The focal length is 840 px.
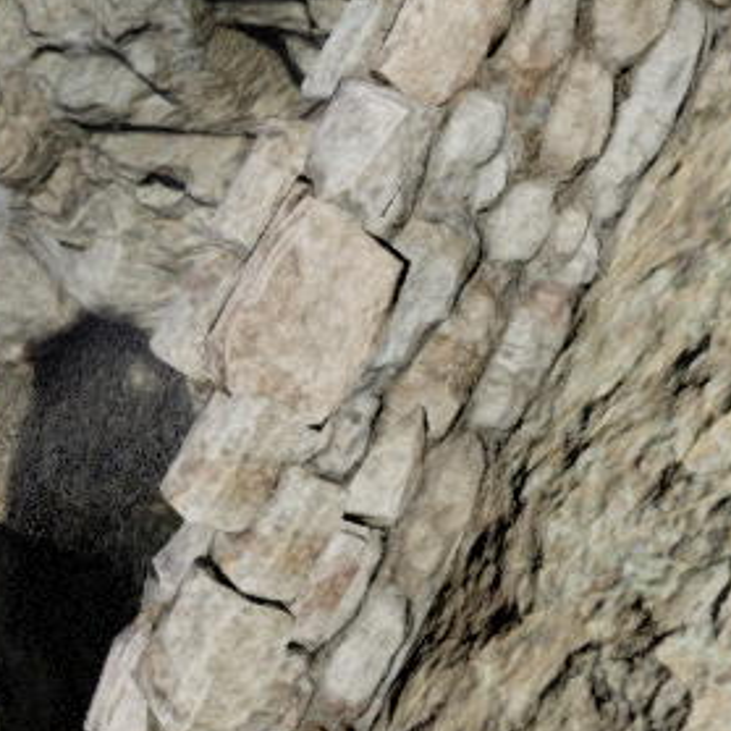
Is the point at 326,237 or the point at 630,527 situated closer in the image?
the point at 326,237

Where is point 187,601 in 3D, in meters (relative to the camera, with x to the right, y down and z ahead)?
(-0.29, 0.37, 1.37)

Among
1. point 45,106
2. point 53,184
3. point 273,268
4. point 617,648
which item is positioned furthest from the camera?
point 53,184

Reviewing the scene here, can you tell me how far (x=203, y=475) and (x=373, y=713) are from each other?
730 millimetres

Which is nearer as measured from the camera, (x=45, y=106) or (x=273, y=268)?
(x=273, y=268)

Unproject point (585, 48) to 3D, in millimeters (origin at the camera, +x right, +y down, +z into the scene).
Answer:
(382, -557, 1436)

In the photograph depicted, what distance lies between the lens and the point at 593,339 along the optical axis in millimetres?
1633

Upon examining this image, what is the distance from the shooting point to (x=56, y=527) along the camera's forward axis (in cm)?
1339

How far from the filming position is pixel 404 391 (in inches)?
56.6

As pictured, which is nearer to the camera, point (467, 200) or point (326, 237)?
point (326, 237)

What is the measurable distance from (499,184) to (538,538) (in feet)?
2.06

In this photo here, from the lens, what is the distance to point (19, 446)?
15184 mm

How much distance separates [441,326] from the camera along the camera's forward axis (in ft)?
4.73

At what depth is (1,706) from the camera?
8.82m

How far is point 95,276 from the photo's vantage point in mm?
11980

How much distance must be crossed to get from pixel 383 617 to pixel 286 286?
72 centimetres

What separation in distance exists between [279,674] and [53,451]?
13818 millimetres

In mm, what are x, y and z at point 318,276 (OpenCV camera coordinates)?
(-70, -133, 1208)

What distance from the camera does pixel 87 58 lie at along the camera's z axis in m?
9.54

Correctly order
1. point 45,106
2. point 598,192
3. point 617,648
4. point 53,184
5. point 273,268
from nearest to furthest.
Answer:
point 273,268 < point 617,648 < point 598,192 < point 45,106 < point 53,184

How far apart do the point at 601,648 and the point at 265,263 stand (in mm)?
811

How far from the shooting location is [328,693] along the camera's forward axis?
1.57m

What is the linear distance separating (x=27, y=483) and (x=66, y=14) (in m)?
8.43
